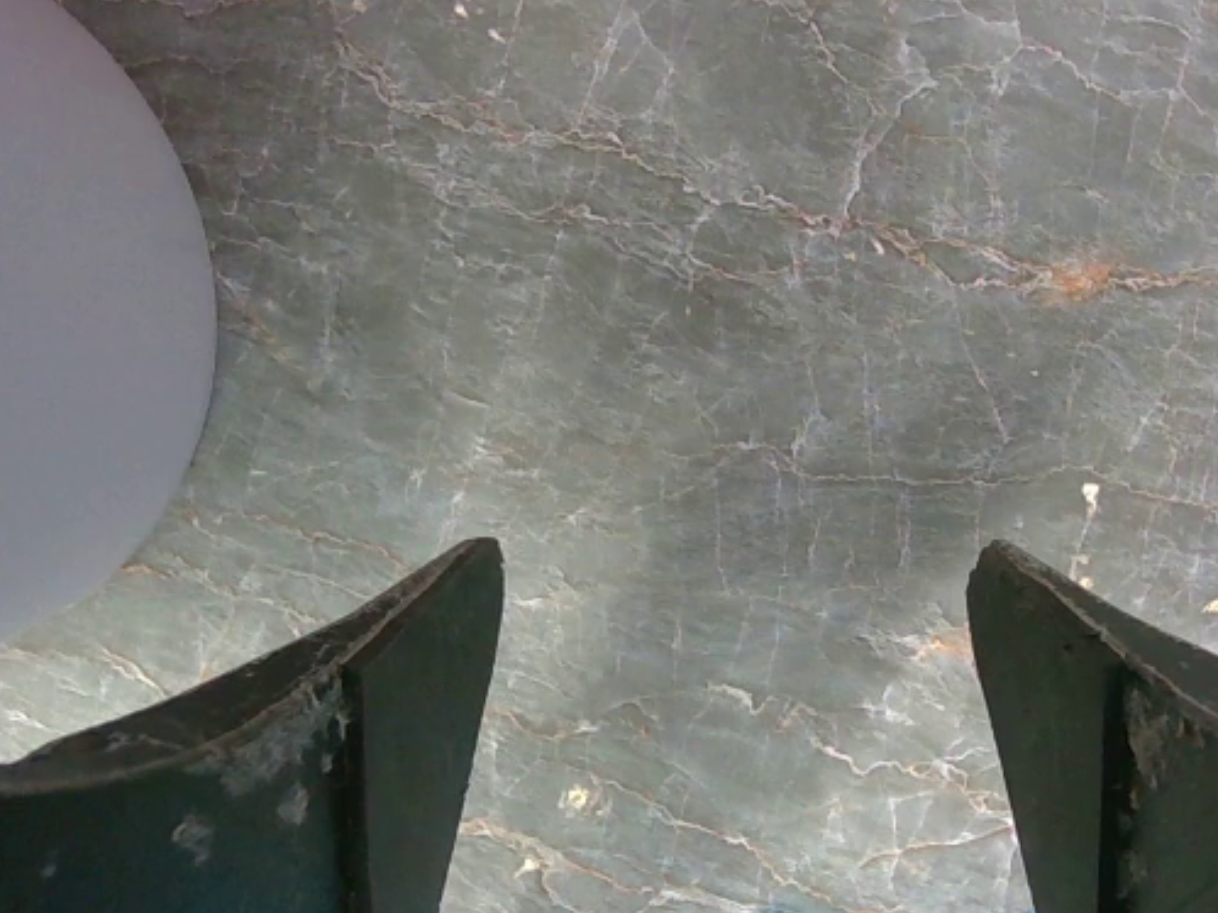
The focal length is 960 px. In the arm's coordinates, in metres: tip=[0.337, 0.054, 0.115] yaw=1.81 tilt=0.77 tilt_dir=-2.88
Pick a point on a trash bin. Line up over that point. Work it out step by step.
Trash bin: at (67, 301)
Spot straight below the gripper: (743, 473)
Gap right in the picture ~ -0.132 m
Gap up in the picture ~ 0.044 m
Picture right, in the arm's axes = (cos(yaw), sin(yaw)) = (cos(1.81), sin(1.81)) = (-0.237, 0.972)
Picture up, in the arm's axes = (-sin(yaw), cos(yaw)) = (-0.972, -0.237)
Move = gap right * picture right + gap up * picture up = -0.132 * (-0.237, 0.972) + 0.044 * (-0.972, -0.237) = (-0.011, -0.139) m
Goal = tip + move = (0.337, 0.054) + (-0.011, -0.139) = (0.326, -0.085) m
Distance to move = sqrt((-0.011)**2 + (-0.139)**2) = 0.139 m
Lined up already (within 0.02 m)? 0.139 >= 0.02, so no
